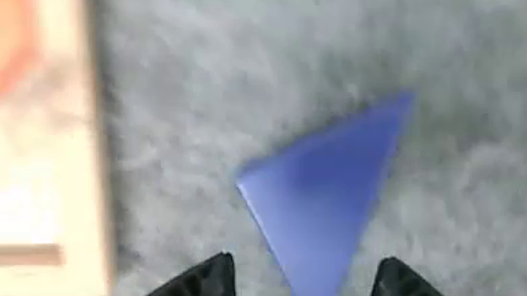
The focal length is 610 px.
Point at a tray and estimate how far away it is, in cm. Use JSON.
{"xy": [85, 123], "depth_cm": 14.5}
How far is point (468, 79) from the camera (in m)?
0.150
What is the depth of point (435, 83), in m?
0.150
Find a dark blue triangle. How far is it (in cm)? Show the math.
Position in the image: (323, 192)
Edges: (244, 166), (369, 216)
Span in the image = √((369 - 244)² + (216 - 166)²) = 135 px
Real span ≈ 3.4 cm
Distance = focal length × real span / span in the image = 610 × 3.4 / 135 = 15.4 cm
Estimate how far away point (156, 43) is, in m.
0.147
